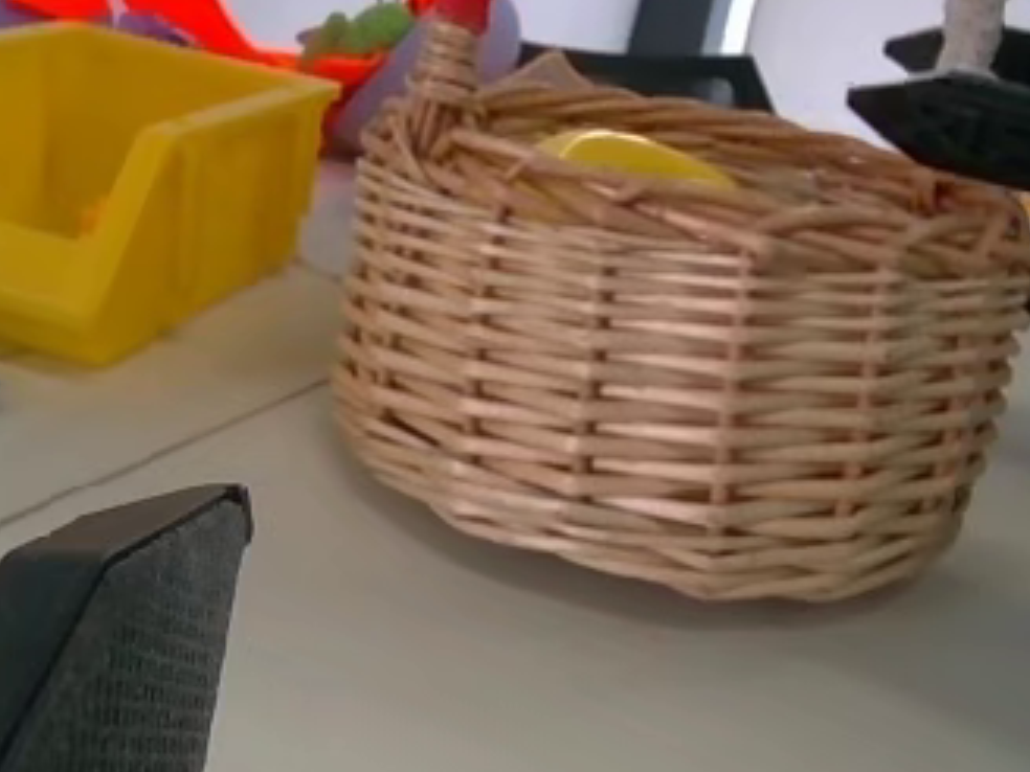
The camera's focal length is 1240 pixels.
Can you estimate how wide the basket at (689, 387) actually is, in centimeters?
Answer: 18 centimeters
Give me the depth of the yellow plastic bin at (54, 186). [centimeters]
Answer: 50 centimeters
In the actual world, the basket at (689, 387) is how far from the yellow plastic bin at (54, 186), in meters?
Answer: 0.33 meters
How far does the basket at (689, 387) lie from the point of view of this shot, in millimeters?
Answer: 290 millimeters
